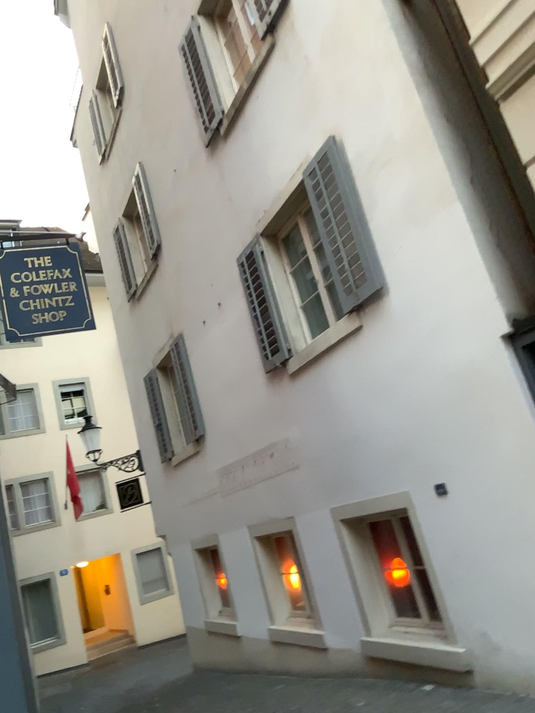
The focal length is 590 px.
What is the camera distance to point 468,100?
4332 millimetres

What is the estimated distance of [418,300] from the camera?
14.1ft

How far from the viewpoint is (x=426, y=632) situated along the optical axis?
186 inches

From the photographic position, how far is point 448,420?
13.6 feet

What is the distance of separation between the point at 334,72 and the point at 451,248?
6.27 feet

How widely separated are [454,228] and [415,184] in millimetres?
495

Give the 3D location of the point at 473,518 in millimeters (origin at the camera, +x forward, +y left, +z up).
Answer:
(4055, -1425, -1161)

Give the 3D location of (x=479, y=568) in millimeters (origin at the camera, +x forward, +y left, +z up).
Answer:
(4051, -1462, -1504)

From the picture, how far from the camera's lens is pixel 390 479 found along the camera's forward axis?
478 centimetres

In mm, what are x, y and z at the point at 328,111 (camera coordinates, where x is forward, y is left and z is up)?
(4918, -522, 1979)

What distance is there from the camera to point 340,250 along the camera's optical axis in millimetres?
4953

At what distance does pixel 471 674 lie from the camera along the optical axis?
166 inches

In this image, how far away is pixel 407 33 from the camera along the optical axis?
14.2 feet

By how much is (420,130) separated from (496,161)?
0.56 metres

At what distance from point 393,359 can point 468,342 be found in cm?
76

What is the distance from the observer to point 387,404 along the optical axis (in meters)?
4.70
